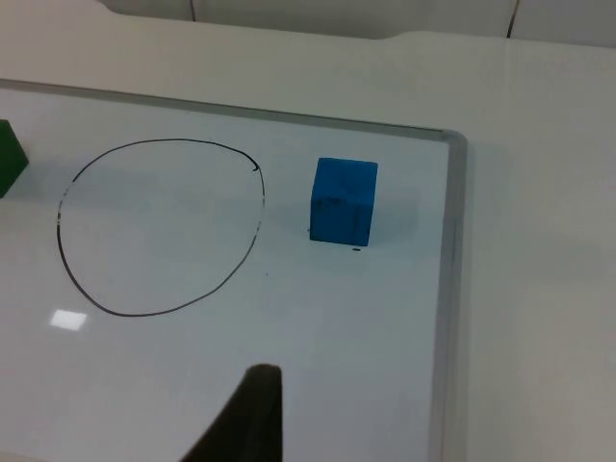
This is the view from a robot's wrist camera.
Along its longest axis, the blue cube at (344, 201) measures 6.8 cm.
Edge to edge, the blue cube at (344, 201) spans 4.8 cm.
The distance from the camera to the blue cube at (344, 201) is 44.7 cm.
